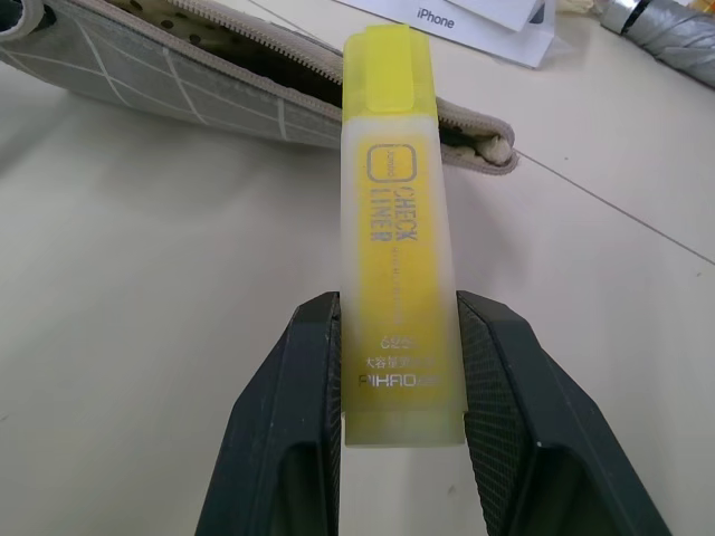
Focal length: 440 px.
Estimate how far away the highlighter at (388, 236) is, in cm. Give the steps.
Real span ~ 2.4 cm
Edge pixels: (342, 238), (449, 234)
Span in the image = sqrt((449 - 342)**2 + (238 - 234)**2) = 107 px
Depth = focal length * real span / span in the image = 440 * 2.4 / 107 = 9.9 cm
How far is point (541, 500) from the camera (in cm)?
6.0
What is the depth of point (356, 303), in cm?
9.0
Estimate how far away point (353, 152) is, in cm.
10.7
